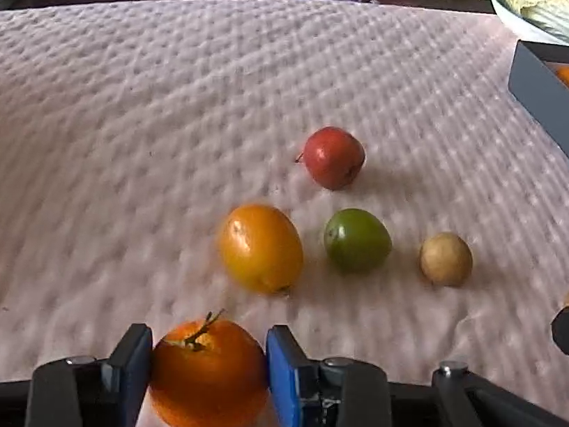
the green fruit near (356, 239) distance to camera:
21 cm
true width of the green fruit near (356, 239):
3 cm
